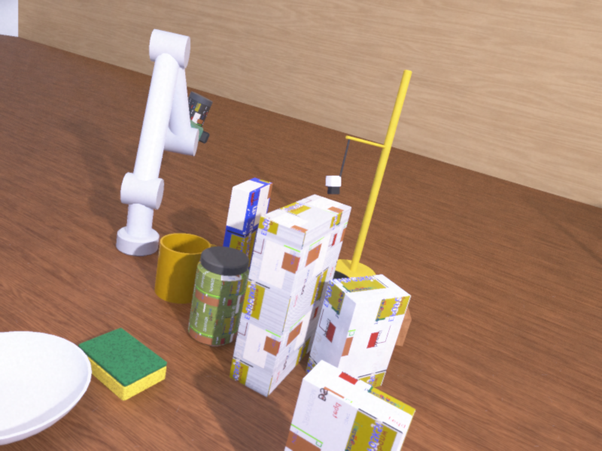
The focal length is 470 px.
1. From where this photo was taken, how far away is the box @ 287,289? In cm, please.
Around 56.9 cm
2. Where along the depth axis is the mug @ 178,266, counting from the camera? In cm, please.
Around 76.2 cm
3. How far does the spot at 223,408 lie from the point of view of this shot? In cm, please.
Around 58.7 cm
4. How far into the scene is the jar @ 218,295, counting from the camera? In cm, please.
Around 66.3 cm
5. What's the spatial distance between the box @ 287,289 and the spot at 237,289? In cm, please.
Around 12.7 cm
6. Determine whether the spot at 346,256 is positioned at a distance of less than 80 cm from the camera.
No
7. Please tell me the depth of the spot at 332,184 as seen from the camera. In cm, please.
Around 87.2 cm
8. Which is farther out, the spot at 392,420 or the spot at 180,43?
The spot at 180,43
